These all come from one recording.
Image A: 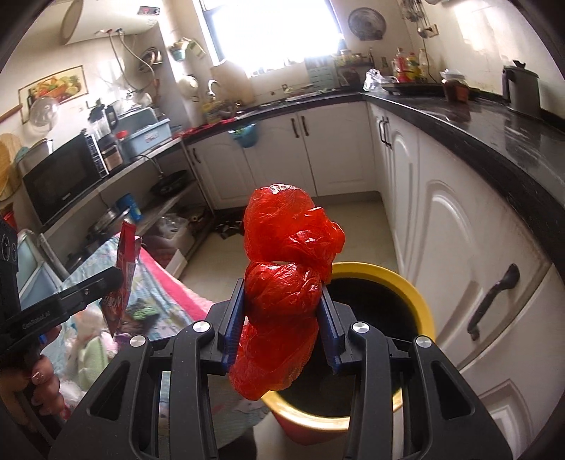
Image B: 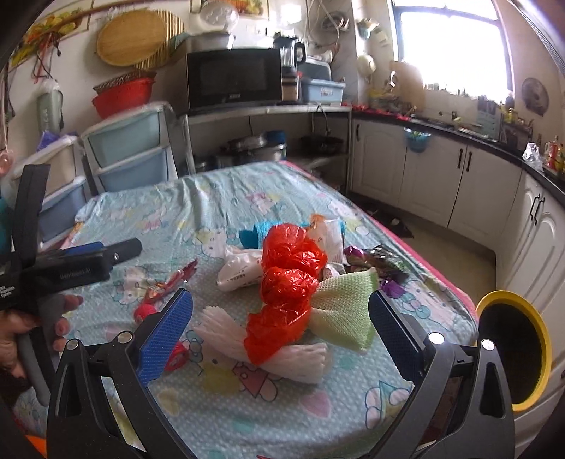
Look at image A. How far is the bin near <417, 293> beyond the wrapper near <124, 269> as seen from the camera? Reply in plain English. Just about 120 millimetres.
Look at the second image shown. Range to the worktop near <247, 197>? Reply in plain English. The worktop near <247, 197> sits about 525 millimetres away.
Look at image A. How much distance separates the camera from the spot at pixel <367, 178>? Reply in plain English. I'd say 1286 millimetres.
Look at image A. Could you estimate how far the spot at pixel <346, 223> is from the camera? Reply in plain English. Roughly 1298 millimetres.
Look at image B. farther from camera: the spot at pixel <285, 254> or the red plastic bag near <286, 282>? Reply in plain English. That would be the spot at pixel <285, 254>.
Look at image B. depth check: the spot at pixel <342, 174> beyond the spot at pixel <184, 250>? Yes.
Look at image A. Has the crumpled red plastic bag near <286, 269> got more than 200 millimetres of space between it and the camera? No.
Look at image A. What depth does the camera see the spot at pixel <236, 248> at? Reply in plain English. Approximately 1420 millimetres.
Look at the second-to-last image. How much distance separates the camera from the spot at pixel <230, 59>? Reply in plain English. Its depth is about 1409 millimetres.
